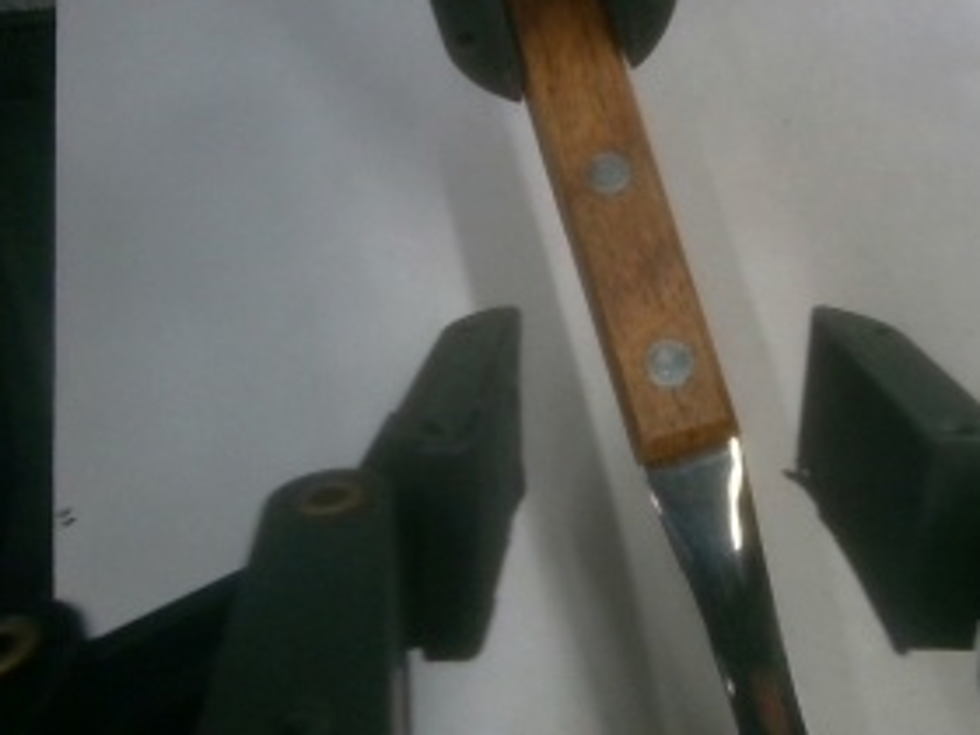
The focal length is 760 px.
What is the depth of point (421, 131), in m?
0.152
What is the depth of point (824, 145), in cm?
15.8
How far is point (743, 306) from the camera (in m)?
0.145
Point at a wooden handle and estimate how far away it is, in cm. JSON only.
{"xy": [582, 99], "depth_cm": 10.1}
